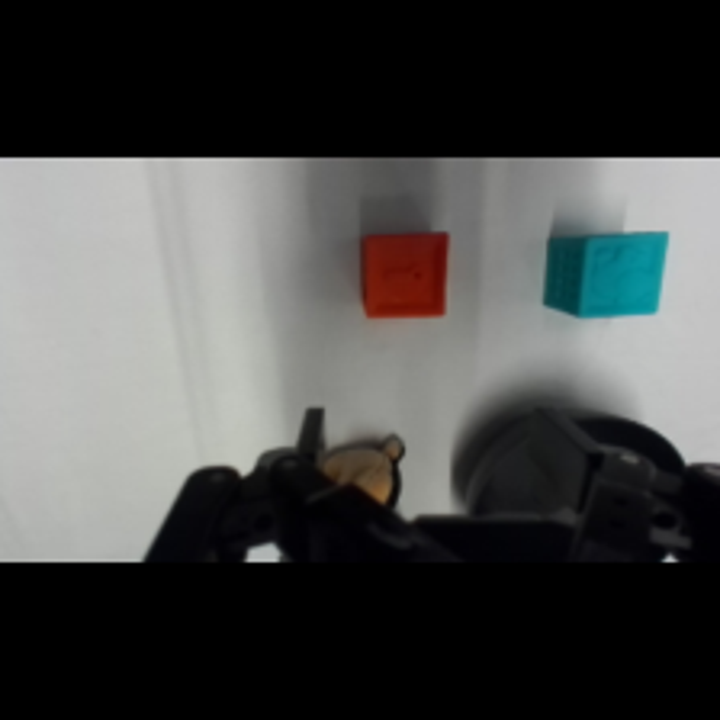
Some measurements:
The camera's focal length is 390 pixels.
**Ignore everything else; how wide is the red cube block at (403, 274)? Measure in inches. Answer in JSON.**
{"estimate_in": 2.2}

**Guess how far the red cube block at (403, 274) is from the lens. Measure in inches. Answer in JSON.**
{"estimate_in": 10.6}

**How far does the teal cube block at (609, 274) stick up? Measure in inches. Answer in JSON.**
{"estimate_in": 2.0}

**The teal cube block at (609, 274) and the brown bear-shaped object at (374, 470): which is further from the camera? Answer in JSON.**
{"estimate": "brown bear-shaped object"}

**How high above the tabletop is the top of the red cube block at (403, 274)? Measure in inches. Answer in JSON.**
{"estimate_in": 1.9}

